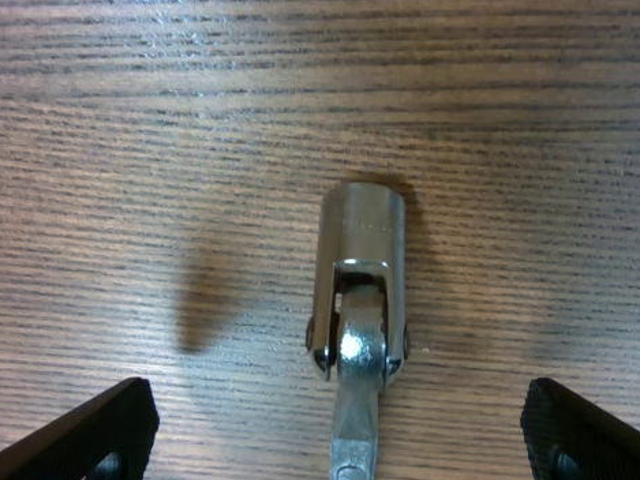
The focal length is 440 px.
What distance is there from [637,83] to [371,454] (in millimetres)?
90

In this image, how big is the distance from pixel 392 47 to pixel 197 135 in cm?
4.2

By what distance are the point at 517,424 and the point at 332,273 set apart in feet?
0.25

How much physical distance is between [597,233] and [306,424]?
0.278 feet

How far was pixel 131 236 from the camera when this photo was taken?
10.1 centimetres

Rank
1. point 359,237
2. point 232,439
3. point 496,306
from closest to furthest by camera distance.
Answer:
point 359,237
point 496,306
point 232,439

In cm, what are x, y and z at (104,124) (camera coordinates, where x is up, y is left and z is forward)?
(2.3, 4.4, 9.2)

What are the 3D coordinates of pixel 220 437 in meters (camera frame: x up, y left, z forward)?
(-0.054, 0.027, 0.122)

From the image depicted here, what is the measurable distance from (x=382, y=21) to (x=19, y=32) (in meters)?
0.07

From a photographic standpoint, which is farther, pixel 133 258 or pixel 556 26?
pixel 133 258

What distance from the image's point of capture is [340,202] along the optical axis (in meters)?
0.08

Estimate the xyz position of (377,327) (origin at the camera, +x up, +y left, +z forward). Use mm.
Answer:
(-13, -9, 67)

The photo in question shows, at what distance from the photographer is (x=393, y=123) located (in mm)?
87

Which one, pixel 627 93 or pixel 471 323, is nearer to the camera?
pixel 627 93

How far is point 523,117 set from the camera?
84 millimetres

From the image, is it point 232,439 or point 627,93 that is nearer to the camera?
point 627,93

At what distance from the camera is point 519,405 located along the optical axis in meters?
0.11

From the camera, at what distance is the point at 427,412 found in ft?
0.37

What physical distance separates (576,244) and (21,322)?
13.2cm

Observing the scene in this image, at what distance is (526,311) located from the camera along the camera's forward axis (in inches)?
3.92

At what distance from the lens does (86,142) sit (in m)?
0.09

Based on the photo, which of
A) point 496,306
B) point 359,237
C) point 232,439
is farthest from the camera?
point 232,439

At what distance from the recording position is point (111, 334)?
11.2 centimetres
